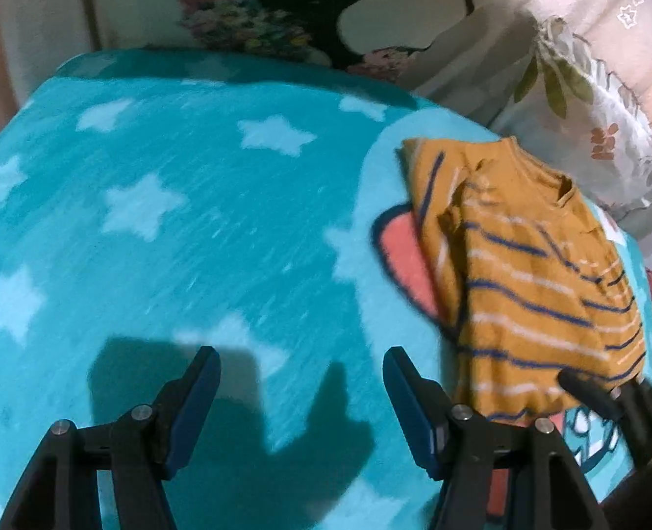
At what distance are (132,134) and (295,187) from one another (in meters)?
0.134

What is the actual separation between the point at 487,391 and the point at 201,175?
0.223 metres

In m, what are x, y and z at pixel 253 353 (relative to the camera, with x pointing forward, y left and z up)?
(0.148, 0.037, -0.046)

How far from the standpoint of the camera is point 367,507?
129 millimetres

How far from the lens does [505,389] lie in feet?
0.489

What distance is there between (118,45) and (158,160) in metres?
0.217

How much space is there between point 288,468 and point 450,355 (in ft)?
0.399

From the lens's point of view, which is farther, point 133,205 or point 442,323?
point 442,323

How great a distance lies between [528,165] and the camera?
0.972ft

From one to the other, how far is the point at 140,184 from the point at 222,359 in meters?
0.124

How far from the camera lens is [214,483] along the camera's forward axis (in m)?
0.115

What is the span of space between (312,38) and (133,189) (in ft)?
0.633

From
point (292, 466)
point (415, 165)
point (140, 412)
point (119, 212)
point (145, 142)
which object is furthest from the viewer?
point (415, 165)

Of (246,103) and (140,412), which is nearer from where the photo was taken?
(140,412)

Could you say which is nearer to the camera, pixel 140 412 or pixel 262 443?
pixel 140 412

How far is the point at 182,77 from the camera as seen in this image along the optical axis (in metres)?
0.214

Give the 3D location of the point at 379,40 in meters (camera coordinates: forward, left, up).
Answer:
(0.216, -0.053, 0.203)

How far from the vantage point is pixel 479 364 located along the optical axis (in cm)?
15.1

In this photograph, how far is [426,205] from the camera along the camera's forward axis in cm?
20.8

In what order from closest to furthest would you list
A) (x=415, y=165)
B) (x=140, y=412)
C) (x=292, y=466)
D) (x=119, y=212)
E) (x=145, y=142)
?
(x=140, y=412), (x=292, y=466), (x=119, y=212), (x=145, y=142), (x=415, y=165)

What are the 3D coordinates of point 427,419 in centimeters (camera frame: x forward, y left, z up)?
(7.4, -3.0, -4.3)

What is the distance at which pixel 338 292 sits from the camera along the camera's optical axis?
176mm

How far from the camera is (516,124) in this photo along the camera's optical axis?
0.326 metres
